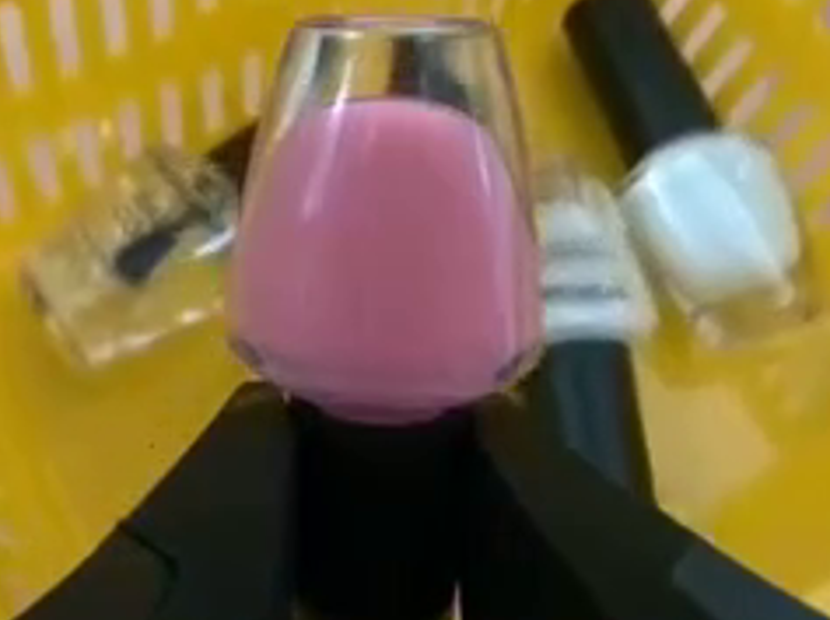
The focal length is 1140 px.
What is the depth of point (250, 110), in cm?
17.8
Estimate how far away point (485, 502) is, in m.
0.087
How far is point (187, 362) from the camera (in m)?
0.168
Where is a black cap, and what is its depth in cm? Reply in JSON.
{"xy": [635, 68], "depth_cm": 18.1}
